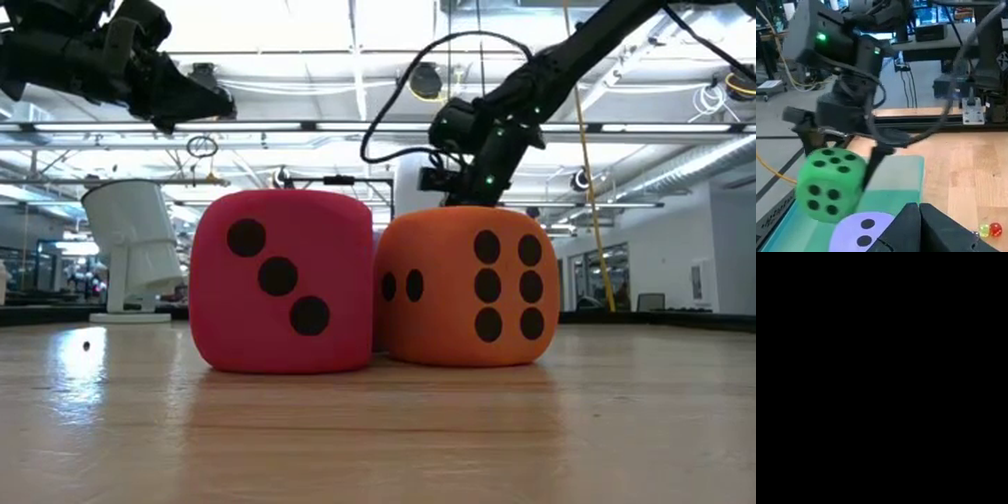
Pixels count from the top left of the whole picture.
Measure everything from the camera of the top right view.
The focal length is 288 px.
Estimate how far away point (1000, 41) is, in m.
0.60
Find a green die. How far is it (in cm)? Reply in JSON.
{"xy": [831, 183], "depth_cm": 36.8}
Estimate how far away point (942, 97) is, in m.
3.45
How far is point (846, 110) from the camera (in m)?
0.34
